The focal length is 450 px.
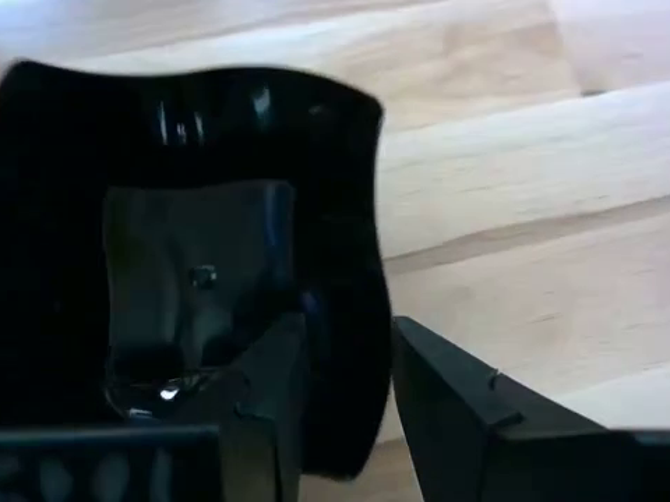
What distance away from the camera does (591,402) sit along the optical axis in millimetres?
135

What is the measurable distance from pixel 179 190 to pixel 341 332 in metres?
0.054

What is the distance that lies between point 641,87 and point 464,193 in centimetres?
7.8

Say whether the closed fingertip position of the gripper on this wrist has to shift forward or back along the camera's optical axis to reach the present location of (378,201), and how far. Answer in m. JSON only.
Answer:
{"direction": "forward", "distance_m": 0.030}

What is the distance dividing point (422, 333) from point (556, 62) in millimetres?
119

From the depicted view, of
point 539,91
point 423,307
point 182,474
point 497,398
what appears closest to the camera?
point 182,474

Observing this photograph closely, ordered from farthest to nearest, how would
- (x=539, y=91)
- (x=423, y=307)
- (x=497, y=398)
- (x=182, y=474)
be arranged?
1. (x=539, y=91)
2. (x=423, y=307)
3. (x=497, y=398)
4. (x=182, y=474)

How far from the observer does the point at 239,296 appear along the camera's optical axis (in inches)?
4.37

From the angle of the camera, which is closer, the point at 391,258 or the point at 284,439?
the point at 284,439

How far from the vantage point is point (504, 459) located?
58 millimetres

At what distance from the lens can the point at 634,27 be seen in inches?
6.52

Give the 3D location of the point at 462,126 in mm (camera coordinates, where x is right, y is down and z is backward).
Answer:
(41, -40, -149)

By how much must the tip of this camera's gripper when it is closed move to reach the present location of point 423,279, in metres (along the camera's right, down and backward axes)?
(0.022, -0.011, -0.027)

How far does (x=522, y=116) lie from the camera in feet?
0.500

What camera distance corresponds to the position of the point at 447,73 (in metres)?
0.152

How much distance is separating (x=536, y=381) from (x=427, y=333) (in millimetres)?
59

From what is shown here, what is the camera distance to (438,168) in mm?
145

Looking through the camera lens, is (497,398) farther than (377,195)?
No

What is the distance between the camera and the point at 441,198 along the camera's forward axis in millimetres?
143

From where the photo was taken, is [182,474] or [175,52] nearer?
[182,474]

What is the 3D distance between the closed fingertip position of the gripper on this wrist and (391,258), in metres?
0.034

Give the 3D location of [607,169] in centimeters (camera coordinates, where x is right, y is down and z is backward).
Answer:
(8.9, -2.7, -15.2)

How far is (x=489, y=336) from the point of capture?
5.33 inches

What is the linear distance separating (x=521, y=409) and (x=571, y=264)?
0.094 m

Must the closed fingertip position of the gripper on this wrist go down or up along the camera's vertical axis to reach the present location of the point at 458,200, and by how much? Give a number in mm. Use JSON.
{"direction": "up", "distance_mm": 36}

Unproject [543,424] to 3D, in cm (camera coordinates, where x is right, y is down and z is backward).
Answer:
(2.8, 2.3, -6.1)

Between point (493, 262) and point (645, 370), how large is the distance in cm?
5.6
